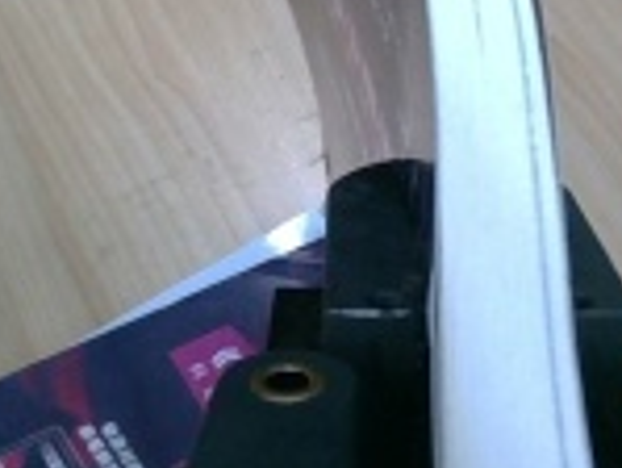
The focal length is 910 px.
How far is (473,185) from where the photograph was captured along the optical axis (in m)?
0.070

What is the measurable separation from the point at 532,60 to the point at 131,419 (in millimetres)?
266

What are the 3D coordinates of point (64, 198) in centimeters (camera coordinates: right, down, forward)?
(-10.2, -1.5, 38.3)

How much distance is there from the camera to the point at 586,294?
7.9 cm

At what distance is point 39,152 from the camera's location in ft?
1.291

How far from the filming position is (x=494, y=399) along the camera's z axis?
63 mm

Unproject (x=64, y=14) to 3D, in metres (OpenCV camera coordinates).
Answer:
(-0.114, -0.103, 0.424)

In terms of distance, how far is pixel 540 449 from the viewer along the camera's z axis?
0.061 meters

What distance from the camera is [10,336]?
14.13 inches

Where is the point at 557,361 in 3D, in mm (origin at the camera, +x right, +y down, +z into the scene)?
(18, 9, 64)

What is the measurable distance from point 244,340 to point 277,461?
10.41 inches

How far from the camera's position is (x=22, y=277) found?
0.369m

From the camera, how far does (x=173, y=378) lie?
0.322 meters

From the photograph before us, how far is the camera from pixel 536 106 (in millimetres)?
73

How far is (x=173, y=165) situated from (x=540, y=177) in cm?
32.8
